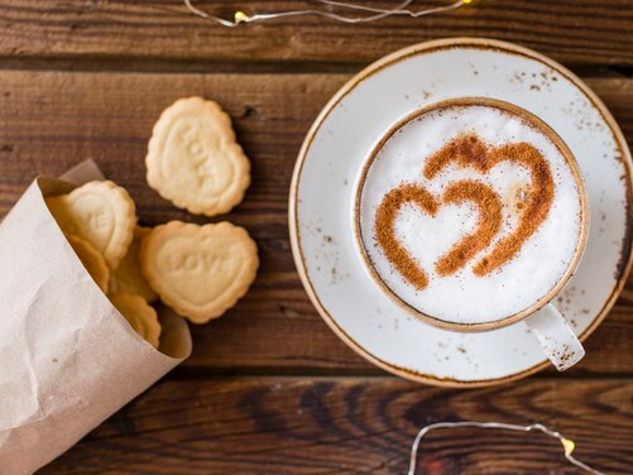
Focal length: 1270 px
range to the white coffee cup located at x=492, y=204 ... 21.1 in.
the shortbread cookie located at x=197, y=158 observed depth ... 23.2 in.
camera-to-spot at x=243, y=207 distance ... 23.5 in.
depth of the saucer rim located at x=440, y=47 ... 21.9 in.
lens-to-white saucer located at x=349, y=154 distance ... 22.1 in.
